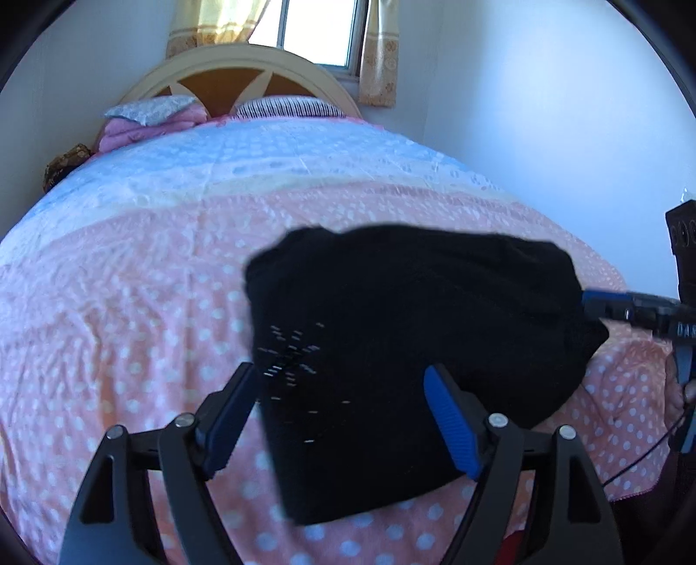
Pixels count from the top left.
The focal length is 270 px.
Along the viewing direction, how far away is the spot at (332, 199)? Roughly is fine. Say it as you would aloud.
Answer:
thirty-five centimetres
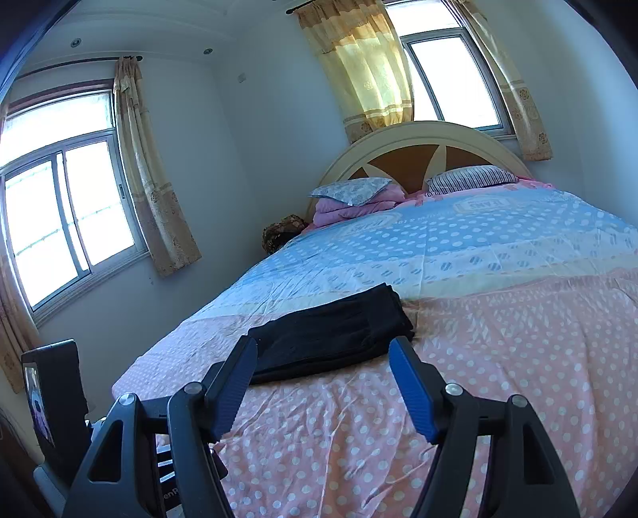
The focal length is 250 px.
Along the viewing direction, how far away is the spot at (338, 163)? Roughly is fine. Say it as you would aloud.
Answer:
one hundred seventy-one centimetres
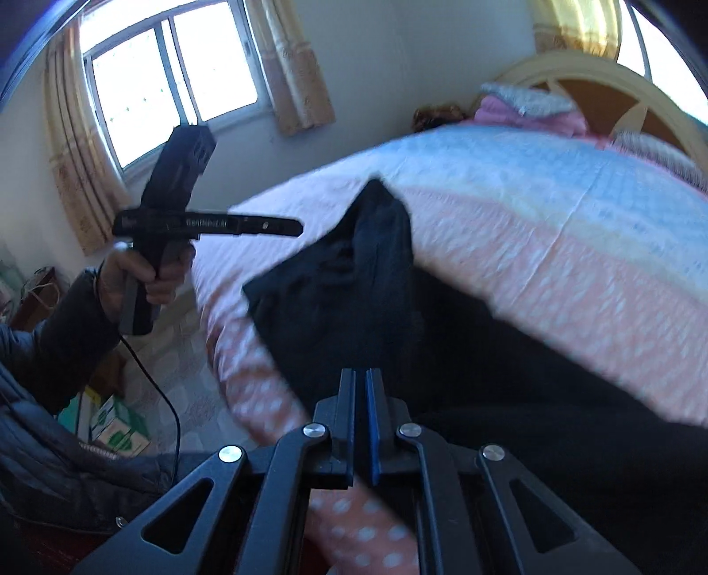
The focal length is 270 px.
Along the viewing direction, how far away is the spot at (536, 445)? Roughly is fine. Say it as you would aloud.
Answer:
eleven centimetres
